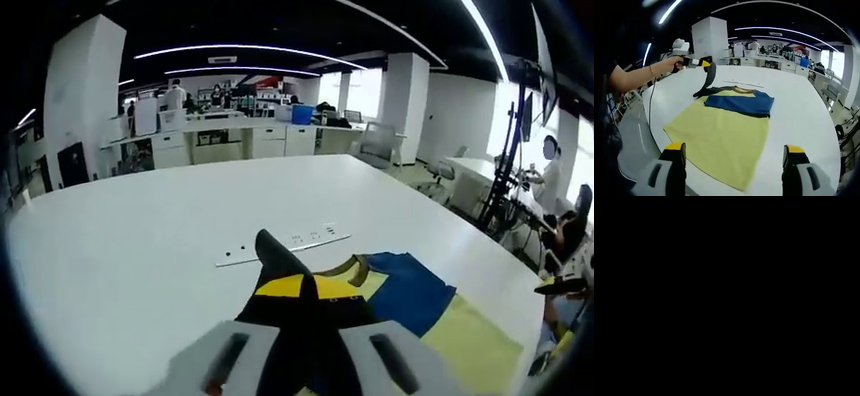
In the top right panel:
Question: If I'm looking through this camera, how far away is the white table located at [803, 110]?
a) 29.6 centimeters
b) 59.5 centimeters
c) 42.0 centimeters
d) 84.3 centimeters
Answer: a

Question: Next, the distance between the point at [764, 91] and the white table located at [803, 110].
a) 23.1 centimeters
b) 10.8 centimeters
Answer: a

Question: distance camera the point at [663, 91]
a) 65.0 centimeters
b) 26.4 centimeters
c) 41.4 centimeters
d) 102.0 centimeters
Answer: a

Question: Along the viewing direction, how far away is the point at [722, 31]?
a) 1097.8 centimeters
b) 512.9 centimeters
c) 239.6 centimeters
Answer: c

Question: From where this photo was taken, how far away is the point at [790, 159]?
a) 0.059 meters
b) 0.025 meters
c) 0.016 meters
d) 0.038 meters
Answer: a

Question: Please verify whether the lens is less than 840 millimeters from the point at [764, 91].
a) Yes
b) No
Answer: a

